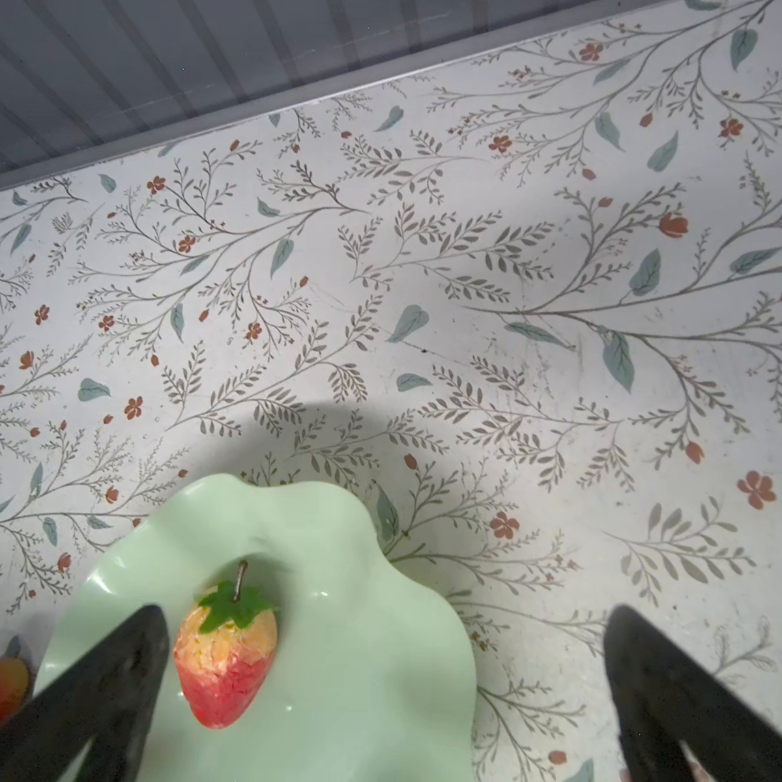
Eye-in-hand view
(1) Tell me: right or left, which way does the red strawberry at (225, 663) have to move to be centred across the width of the photo?
Solution: right
(2) To reach the mint-green fruit bowl at (379, 678), does the red strawberry at (225, 663) need to go left or right, judging by the image?
Solution: right
